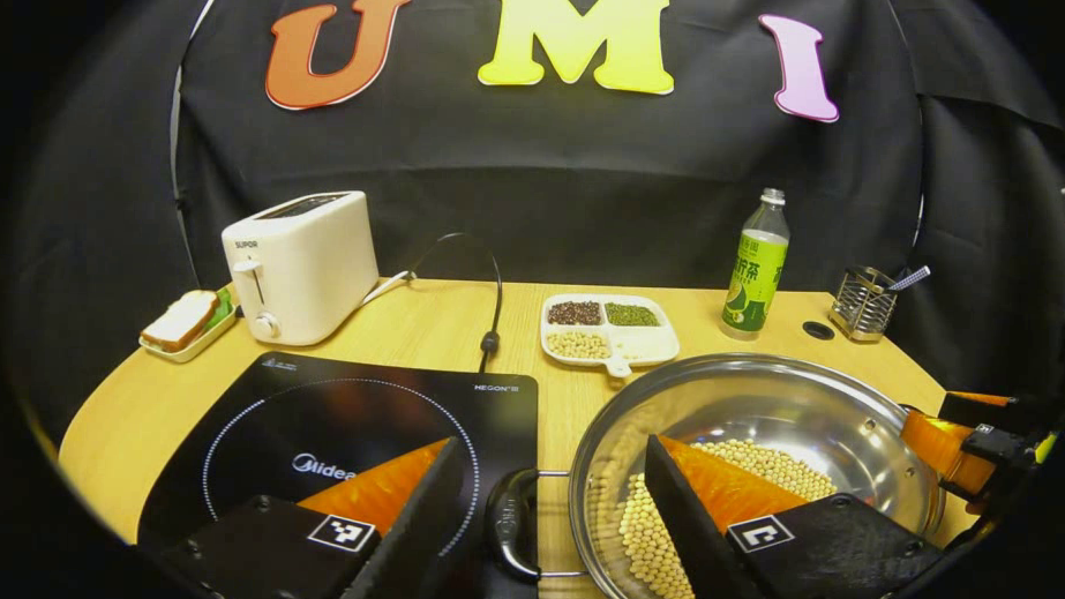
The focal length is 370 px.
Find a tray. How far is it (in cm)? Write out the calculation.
Location: (645, 345)
Edges: (540, 331), (677, 340)
Size in pixels = √((677 - 540)² + (340 - 331)²) = 137 px
Actual size ≈ 14.3 cm
Distance = focal length · actual size / size in pixels = 370 · 14.3 / 137 = 38.6 cm
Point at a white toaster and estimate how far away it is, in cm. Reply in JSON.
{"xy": [297, 247], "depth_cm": 29.6}
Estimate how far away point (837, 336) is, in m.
0.389
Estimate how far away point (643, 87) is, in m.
0.534
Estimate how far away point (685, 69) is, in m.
0.519
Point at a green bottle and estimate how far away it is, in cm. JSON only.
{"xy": [764, 233], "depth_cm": 33.8}
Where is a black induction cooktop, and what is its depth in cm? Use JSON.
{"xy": [313, 418], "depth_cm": 19.9}
